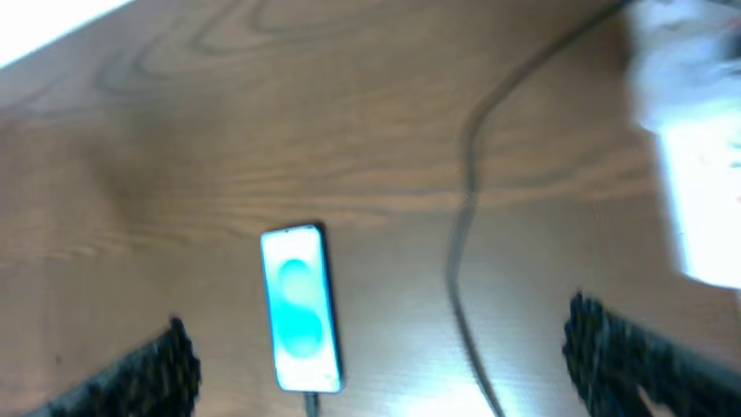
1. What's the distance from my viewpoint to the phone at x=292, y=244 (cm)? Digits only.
38.3
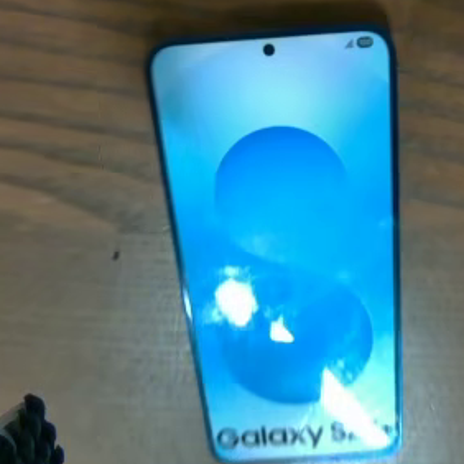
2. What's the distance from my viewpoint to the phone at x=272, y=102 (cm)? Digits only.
16.1
